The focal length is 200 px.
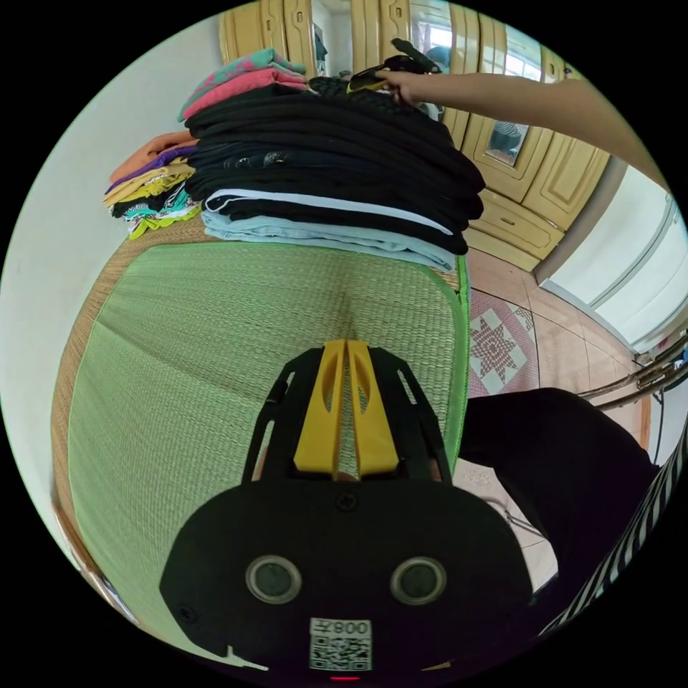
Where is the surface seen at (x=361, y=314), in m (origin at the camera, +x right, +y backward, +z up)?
(0.011, -0.171, 0.030)

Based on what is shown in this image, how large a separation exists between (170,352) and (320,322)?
0.156m

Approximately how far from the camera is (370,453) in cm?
6.5

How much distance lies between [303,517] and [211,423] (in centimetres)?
14.0

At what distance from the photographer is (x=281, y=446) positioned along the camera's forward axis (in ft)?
0.217

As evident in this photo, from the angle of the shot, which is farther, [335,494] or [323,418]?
[323,418]

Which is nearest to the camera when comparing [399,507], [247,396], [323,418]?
[399,507]

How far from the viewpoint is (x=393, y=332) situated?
0.165 metres

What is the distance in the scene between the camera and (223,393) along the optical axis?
147mm

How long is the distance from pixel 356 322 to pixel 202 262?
8.05 inches

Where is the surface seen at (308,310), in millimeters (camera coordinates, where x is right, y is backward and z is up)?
(-35, -173, 34)

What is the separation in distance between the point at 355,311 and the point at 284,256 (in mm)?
100

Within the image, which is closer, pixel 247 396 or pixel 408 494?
pixel 408 494

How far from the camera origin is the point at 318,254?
0.190 m

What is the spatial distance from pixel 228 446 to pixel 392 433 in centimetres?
13.4

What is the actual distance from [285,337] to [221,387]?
0.071 m

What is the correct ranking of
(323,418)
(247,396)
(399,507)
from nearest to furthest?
1. (399,507)
2. (323,418)
3. (247,396)

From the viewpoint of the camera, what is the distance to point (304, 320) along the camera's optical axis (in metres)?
0.170

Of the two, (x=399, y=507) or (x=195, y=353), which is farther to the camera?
(x=195, y=353)

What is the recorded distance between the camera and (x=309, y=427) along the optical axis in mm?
73

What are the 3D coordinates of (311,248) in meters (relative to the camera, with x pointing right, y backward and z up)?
(-0.039, -0.193, 0.106)

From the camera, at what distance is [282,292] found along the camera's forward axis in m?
0.180

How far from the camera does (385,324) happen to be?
0.550ft
